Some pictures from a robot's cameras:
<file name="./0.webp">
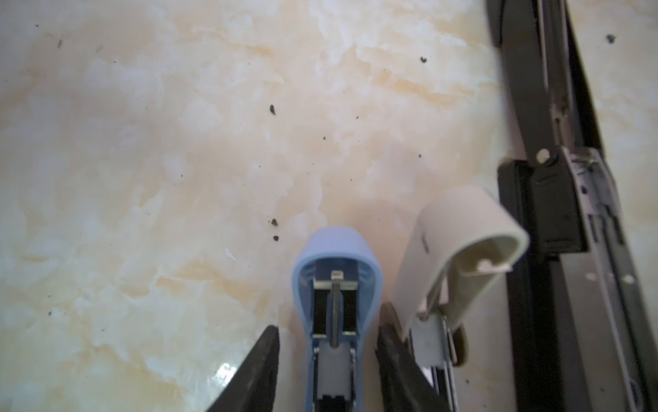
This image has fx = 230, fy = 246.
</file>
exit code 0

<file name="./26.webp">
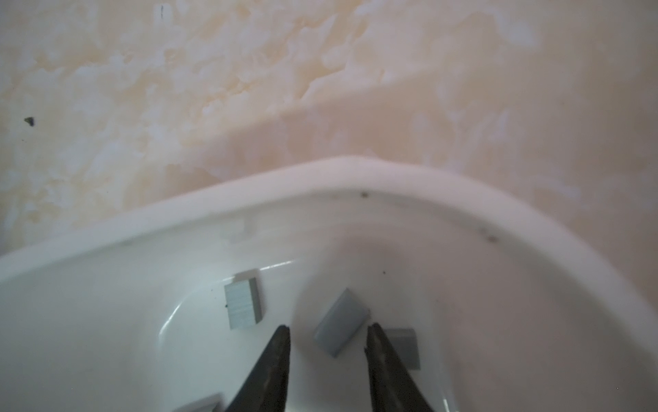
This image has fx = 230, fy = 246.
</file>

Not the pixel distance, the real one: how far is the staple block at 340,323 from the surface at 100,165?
Measured in 3D, the distance from the staple block at 340,323 to the surface at 100,165 is 15 centimeters.

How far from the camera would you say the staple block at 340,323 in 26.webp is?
The staple block at 340,323 in 26.webp has a depth from the camera of 10 centimeters.

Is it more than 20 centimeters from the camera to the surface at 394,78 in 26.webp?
No.

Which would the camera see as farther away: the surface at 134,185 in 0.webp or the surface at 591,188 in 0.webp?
Of the pair the surface at 134,185 in 0.webp and the surface at 591,188 in 0.webp, the one farther out is the surface at 134,185 in 0.webp.

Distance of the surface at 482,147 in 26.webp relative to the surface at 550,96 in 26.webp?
The Euclidean distance from the surface at 550,96 in 26.webp to the surface at 482,147 in 26.webp measures 3 centimeters.

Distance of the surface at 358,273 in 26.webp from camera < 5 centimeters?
No.

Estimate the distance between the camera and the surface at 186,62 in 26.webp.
The scene depth at the surface at 186,62 in 26.webp is 13 centimeters.

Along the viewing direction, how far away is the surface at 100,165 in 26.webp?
The estimated depth of the surface at 100,165 in 26.webp from the camera is 13 centimeters.

